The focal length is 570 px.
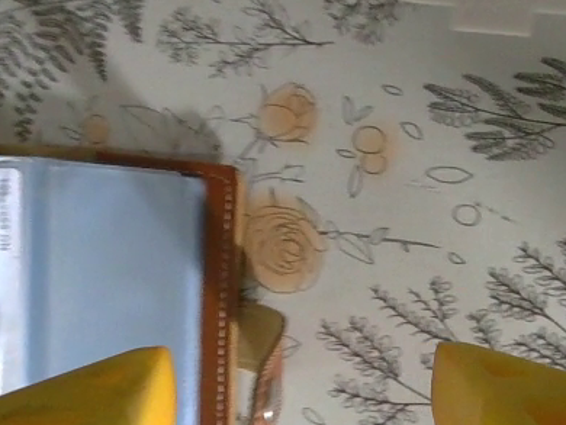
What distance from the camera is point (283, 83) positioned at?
0.16 metres

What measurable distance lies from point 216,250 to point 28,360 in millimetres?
87

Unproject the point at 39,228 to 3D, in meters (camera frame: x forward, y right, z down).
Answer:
(0.197, -0.084, 0.005)

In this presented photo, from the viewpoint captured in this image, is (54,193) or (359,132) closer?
(359,132)

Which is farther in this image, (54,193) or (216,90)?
(54,193)

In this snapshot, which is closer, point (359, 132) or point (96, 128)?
point (359, 132)

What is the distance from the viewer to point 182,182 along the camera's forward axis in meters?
0.17

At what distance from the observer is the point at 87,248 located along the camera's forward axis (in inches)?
7.53

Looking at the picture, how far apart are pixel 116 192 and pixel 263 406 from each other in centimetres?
8.1

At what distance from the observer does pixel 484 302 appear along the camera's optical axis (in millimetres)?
146

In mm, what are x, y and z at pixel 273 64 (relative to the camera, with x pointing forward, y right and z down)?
(164, -3, -43)

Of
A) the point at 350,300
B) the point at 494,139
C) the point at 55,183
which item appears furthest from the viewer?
the point at 55,183

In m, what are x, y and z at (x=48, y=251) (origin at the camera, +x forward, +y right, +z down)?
(0.197, -0.080, 0.013)

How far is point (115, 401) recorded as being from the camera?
76 mm

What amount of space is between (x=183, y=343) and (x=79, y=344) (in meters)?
0.04

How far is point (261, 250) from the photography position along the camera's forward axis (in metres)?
0.17

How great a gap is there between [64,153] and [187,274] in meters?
0.07

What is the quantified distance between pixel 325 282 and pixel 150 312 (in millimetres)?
59

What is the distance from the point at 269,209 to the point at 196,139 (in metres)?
0.03

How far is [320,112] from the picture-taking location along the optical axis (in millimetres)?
159

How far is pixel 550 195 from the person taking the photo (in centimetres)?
13.6

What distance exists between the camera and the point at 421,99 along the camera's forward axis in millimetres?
146

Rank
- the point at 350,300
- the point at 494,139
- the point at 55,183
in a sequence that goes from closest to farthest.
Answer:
the point at 494,139 → the point at 350,300 → the point at 55,183
